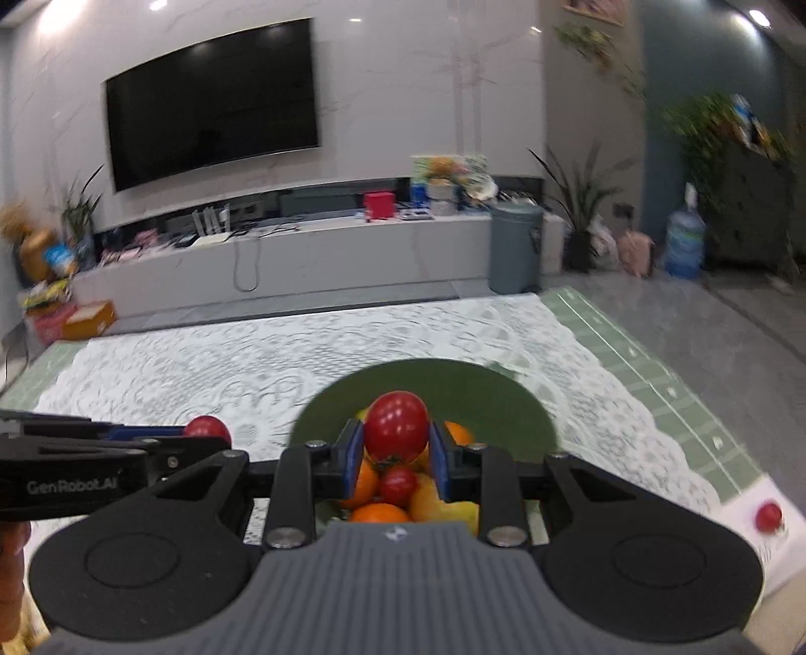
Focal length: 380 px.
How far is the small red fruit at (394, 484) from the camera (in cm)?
28.5
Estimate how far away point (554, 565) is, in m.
0.047
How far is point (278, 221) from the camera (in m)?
1.880
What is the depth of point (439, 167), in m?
1.799
